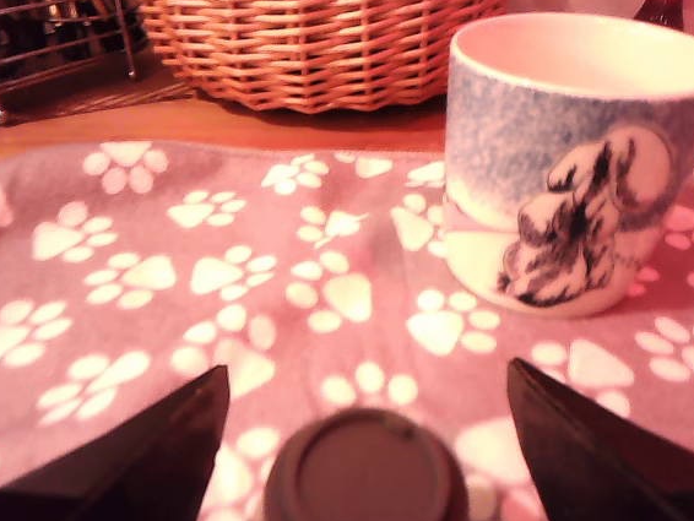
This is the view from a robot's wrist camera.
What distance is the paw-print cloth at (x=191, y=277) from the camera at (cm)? 20.5 centimetres.
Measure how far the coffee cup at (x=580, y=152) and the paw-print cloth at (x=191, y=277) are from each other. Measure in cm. 13.7 centimetres.
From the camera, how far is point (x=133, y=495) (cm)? 8.6 centimetres.
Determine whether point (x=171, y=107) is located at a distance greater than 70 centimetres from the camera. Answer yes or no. No.
